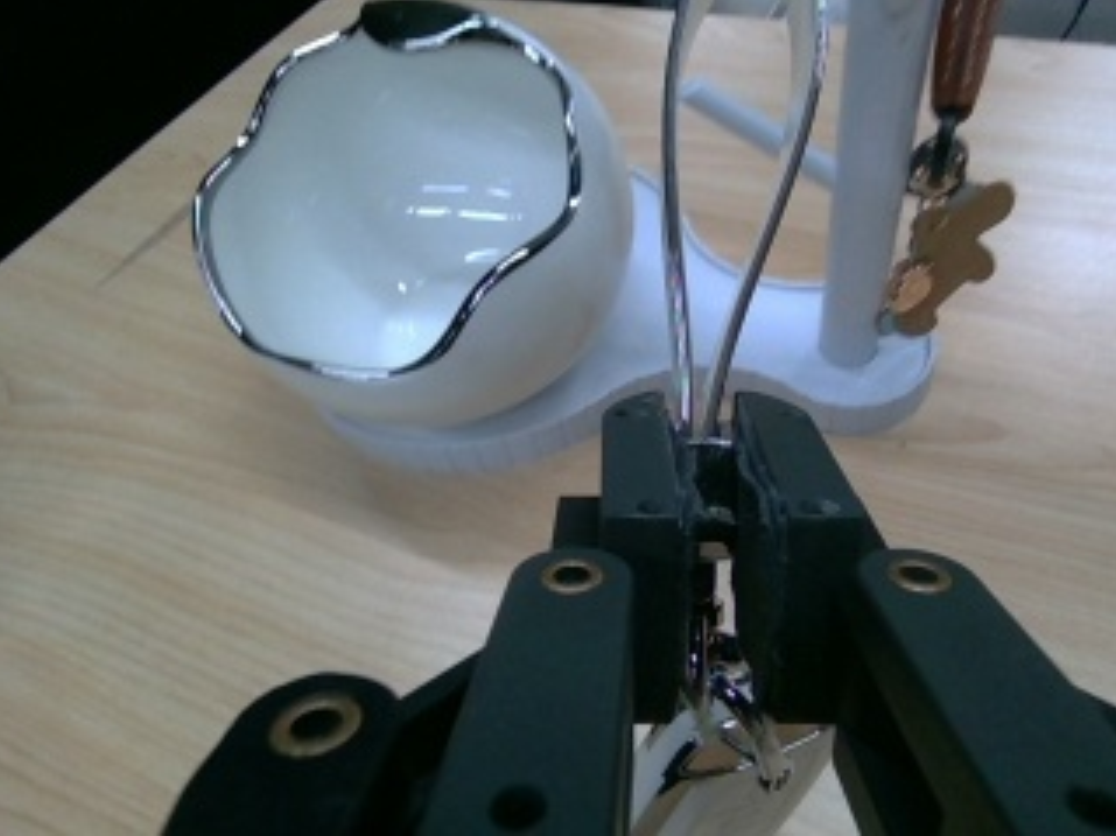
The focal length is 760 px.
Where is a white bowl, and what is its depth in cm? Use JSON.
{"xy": [411, 204], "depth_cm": 27.9}
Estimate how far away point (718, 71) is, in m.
0.401
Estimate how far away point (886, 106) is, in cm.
18.3
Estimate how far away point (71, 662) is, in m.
0.244
